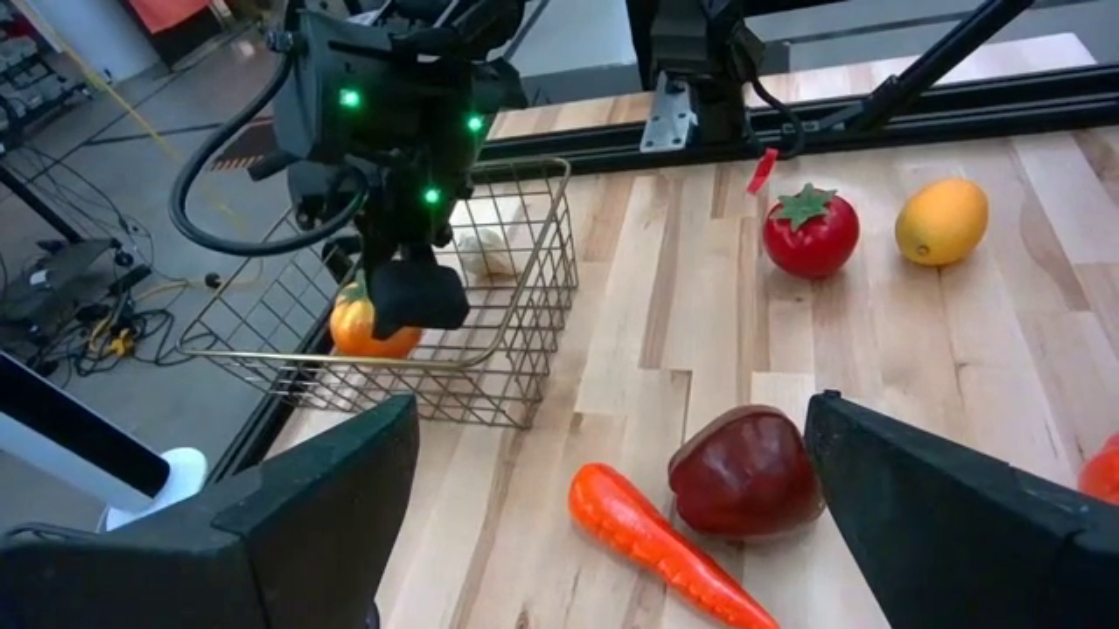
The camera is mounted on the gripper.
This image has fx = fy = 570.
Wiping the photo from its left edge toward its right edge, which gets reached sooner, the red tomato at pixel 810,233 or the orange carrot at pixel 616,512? The orange carrot.
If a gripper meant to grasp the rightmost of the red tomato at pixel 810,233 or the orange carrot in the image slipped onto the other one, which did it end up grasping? The orange carrot.
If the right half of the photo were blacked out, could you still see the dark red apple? No.
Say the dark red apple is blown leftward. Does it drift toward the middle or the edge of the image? The middle.
